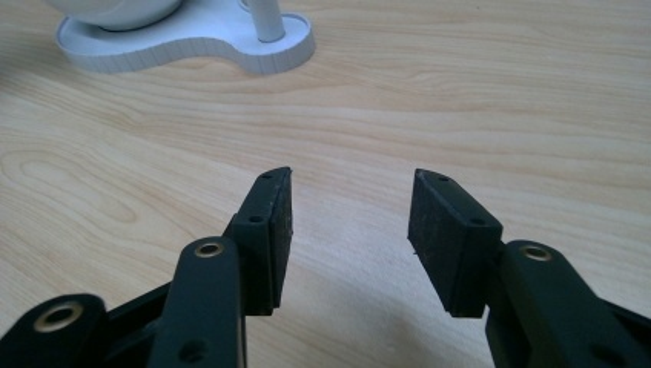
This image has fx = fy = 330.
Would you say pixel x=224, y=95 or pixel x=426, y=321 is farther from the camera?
pixel x=224, y=95
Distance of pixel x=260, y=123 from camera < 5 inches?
nope
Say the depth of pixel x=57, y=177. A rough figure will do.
8 inches
